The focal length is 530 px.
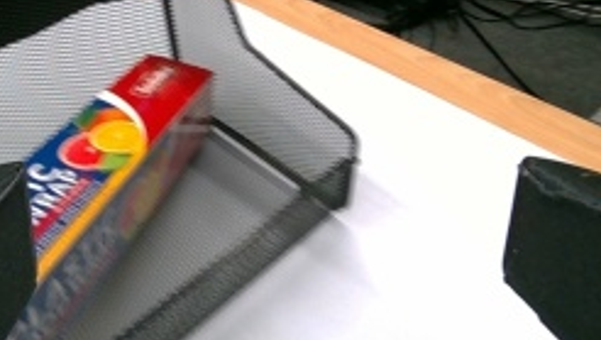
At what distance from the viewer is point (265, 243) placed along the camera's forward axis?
0.297 metres

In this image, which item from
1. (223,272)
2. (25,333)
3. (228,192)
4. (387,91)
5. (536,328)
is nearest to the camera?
(25,333)

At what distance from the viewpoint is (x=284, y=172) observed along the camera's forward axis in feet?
1.242

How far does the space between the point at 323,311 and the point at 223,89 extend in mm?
163

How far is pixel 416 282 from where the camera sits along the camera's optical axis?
0.333 metres

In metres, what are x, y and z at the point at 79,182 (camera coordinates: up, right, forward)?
(-0.006, -0.108, 0.247)

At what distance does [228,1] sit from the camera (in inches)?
12.38

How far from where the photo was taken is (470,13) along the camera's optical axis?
1.792 meters

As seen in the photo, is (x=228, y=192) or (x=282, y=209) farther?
(x=228, y=192)

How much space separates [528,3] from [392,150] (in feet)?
5.412

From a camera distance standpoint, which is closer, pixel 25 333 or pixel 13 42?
pixel 25 333

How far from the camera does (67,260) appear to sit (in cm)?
22.4

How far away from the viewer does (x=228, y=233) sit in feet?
1.148

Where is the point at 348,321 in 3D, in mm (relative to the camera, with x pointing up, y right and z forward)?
(-86, 26, 313)

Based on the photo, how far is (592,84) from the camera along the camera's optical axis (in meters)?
1.549

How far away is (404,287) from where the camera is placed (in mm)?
329

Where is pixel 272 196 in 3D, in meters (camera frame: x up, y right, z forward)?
(-0.018, -0.020, 0.372)

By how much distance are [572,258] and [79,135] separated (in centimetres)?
24.9

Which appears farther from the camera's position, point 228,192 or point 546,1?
point 546,1

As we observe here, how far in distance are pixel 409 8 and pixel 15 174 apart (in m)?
1.714

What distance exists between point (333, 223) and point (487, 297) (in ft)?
0.323

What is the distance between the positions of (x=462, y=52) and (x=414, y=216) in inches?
54.55

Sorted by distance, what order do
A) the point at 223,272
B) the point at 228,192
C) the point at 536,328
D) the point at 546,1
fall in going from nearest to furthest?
the point at 223,272
the point at 536,328
the point at 228,192
the point at 546,1
